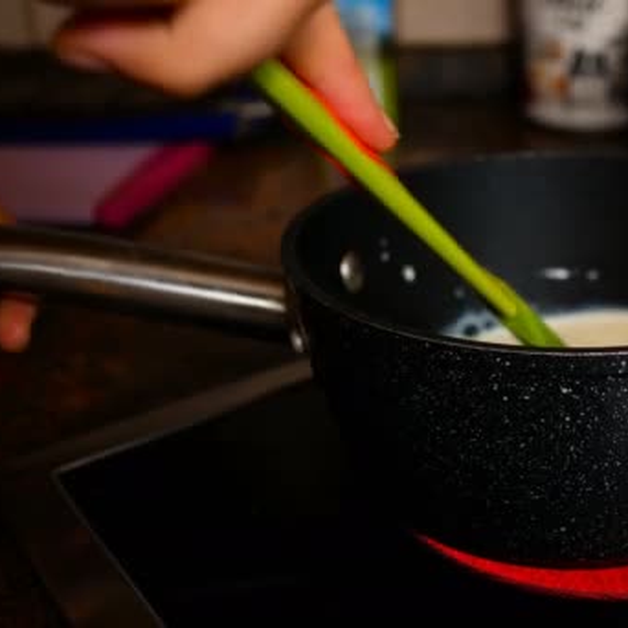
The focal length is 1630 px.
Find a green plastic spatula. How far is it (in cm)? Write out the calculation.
Location: (397, 201)
Edge pixels: (261, 65), (562, 344)
Apparent size = √((562 - 261)² + (344 - 65)²) = 410 px
True size ≈ 10.6 cm
Distance from the camera = focal length · true size / apparent size = 1630 · 10.6 / 410 = 42.1 cm
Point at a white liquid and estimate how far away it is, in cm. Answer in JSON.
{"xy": [612, 327], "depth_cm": 54.1}
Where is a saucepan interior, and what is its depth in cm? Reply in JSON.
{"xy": [581, 248], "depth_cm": 56.0}
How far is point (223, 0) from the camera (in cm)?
35.7
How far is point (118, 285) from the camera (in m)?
0.47
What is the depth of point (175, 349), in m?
0.59
